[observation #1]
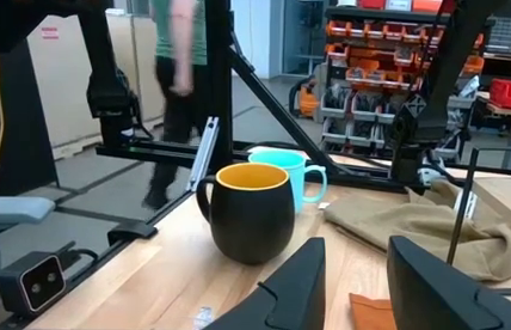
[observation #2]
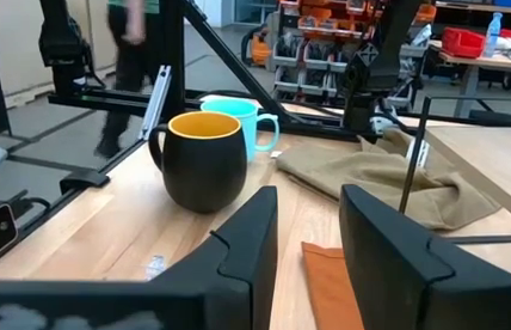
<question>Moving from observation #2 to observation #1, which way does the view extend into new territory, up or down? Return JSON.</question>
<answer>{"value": "up"}</answer>
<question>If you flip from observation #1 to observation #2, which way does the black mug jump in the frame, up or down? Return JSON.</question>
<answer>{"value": "up"}</answer>
